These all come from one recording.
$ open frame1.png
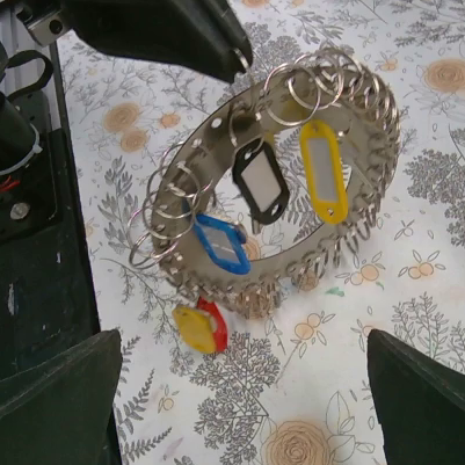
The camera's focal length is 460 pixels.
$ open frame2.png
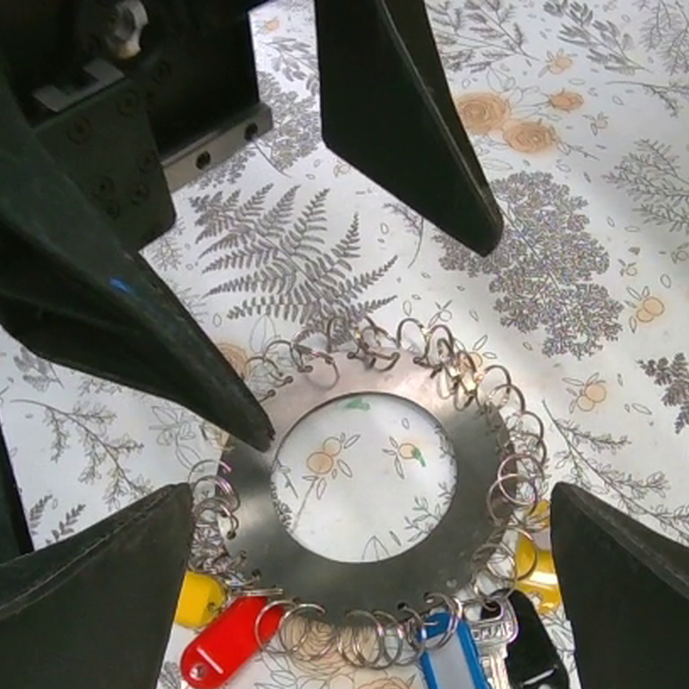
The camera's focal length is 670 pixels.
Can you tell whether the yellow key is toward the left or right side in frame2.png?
left
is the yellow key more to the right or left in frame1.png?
right
